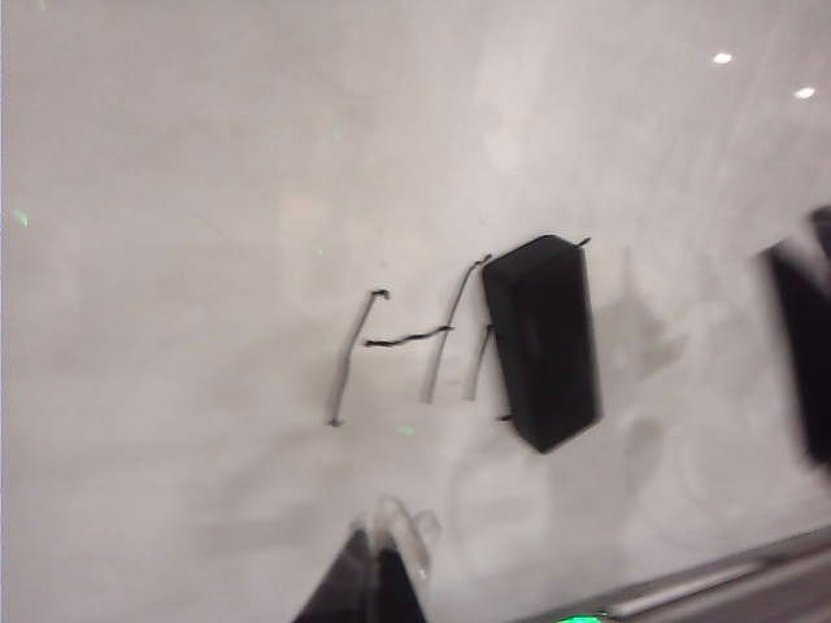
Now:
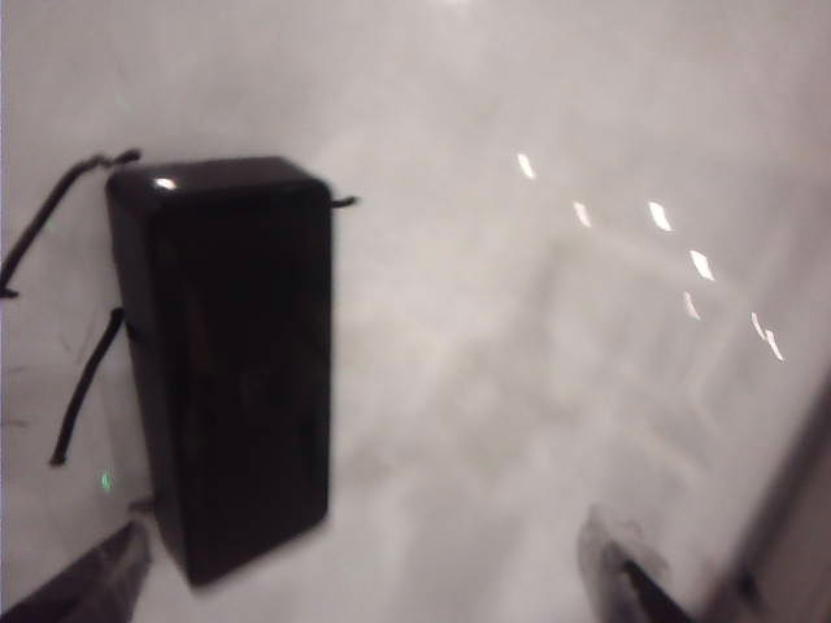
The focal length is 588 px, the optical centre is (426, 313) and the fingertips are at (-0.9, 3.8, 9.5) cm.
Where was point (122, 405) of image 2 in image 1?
[493, 369]
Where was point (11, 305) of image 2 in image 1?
[451, 333]
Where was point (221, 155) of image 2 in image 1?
[522, 243]
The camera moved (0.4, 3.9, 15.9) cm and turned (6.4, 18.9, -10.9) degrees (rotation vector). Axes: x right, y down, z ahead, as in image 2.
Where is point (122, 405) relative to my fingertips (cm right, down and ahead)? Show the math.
Match in image 1: (493, 369)
Lens distortion: small
Corrected for the turn = (493, 369) rotated by (-6.4, -18.9, 10.9) degrees = (278, 432)
Parallax in x = 278 - 122 = 156 px
Pixels from centre = 278 - 426 = -148 px
Depth = (focal length * move right - pixels from centre * move ahead) / parallax = (588 * 0.4 - (-148) * 15.9) / 156 = (235.2 - (-2353.2)) / 156 = 2588.4 / 156 = 16.6 cm
Right of the camera = (x - centre x) * depth / focal length = (122 - 426) * 16.6 / 588 = -8.6 cm
Down from the camera = (y - centre y) * depth / focal length = (405 - 313) * 16.6 / 588 = 2.6 cm
Offset = (right, down, depth) - fingertips = (-8.6, 2.6, 16.6) - (-0.9, 3.8, 9.5) = (-7.7, -1.2, 7.1) cm
Between the fingers? no
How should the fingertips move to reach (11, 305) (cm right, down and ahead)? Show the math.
Match in image 1: (451, 333)
Lens distortion: small
Corrected for the turn = (451, 333) rotated by (-6.4, -18.9, 10.9) degrees = (241, 387)
Parallax in x = 241 - 11 = 230 px
Pixels from centre = 241 - 426 = -185 px
Depth = (focal length * move right - pixels from centre * move ahead) / parallax = (588 * 0.4 - (-185) * 15.9) / 230 = (235.2 - (-2941.5)) / 230 = 3176.7 / 230 = 13.8 cm
Right of the camera = (x - centre x) * depth / focal length = (11 - 426) * 13.8 / 588 = -9.7 cm
Down from the camera = (y - centre y) * depth / focal length = (305 - 313) * 13.8 / 588 = -0.2 cm
Offset = (right, down, depth) - fingertips = (-9.7, -0.2, 13.8) - (-0.9, 3.8, 9.5) = (-8.8, -4.0, 4.3) cm
Between the fingers? no
